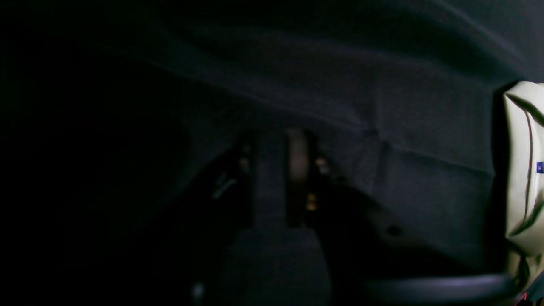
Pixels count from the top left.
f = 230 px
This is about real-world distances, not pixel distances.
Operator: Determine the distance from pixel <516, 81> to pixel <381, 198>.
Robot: approx. 214 mm
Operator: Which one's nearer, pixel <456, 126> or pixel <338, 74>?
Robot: pixel <338, 74>
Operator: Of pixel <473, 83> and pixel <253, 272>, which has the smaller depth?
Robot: pixel <253, 272>
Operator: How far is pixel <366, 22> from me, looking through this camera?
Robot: approx. 186 mm
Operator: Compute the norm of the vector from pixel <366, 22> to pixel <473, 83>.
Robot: approx. 131 mm
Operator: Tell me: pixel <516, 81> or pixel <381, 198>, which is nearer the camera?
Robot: pixel <381, 198>
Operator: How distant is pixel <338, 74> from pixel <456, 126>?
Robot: approx. 132 mm
